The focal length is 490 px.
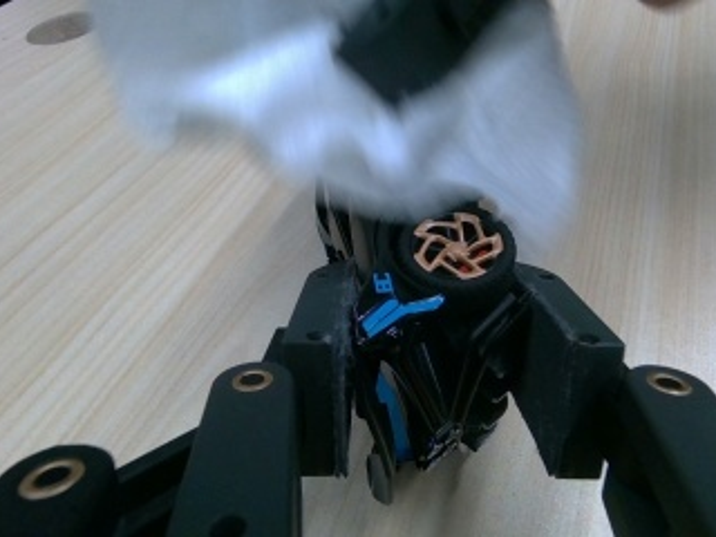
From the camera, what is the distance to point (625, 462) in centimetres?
6.6

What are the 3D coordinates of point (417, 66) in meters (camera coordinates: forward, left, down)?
(0.097, -0.012, -0.041)

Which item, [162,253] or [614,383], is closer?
[614,383]

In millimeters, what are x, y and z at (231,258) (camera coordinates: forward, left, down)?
(187, 48, -4)

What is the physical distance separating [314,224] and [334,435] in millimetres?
126

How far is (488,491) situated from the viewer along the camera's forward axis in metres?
0.124

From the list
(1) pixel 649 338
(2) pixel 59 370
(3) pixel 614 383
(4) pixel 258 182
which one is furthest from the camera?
(4) pixel 258 182

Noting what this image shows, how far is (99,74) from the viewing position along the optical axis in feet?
0.959

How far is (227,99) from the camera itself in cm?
8.4

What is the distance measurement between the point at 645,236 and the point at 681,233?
1.3 centimetres

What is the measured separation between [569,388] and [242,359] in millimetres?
112

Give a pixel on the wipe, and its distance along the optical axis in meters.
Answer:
(249, 90), 0.084 meters

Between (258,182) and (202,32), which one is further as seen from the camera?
(258,182)

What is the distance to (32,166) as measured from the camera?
241 millimetres

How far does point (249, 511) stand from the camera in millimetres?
48

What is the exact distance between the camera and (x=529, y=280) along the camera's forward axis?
0.086 m

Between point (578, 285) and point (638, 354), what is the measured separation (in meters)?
0.029

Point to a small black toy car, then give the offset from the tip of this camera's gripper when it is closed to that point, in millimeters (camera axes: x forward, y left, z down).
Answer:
(462,242), offset (-29, -2, -12)

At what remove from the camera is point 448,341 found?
8.3 cm
